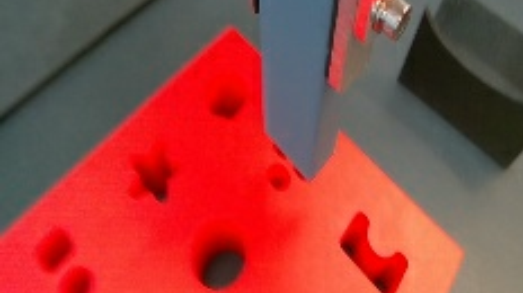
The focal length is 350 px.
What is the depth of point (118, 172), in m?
0.245
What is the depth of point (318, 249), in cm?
23.0
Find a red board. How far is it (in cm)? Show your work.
Position in the image: (109, 264)
Opposite edges: (32, 208), (418, 208)
Span in the image = 418 - 32 = 386 px
Actual span ~ 26.0 cm
Distance from the camera = focal length * actual span / span in the image = 350 * 26.0 / 386 = 23.6 cm
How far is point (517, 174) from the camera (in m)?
0.323
